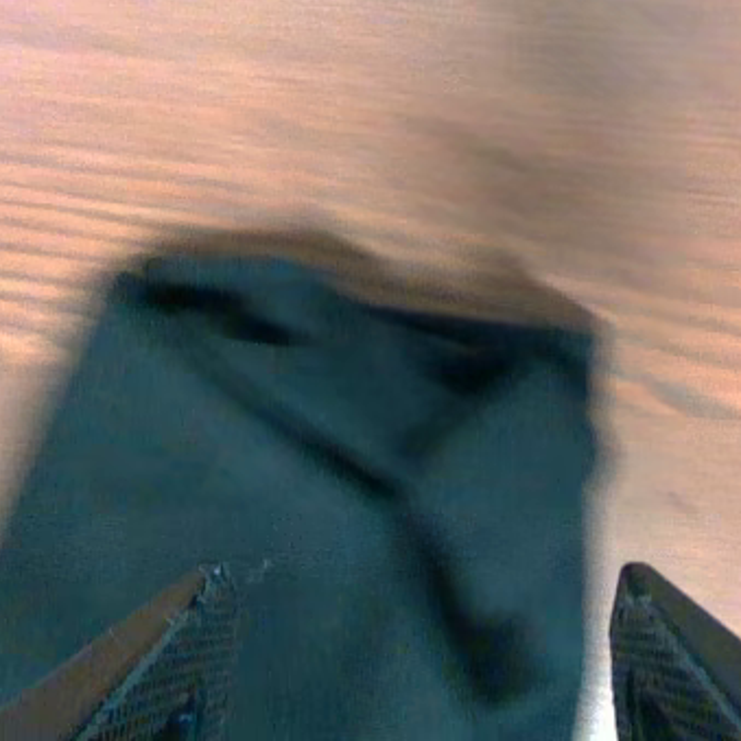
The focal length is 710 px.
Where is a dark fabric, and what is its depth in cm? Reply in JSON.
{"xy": [315, 438], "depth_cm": 28.4}
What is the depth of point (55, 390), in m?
0.298
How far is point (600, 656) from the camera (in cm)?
27.1
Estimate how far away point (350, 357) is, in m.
0.289
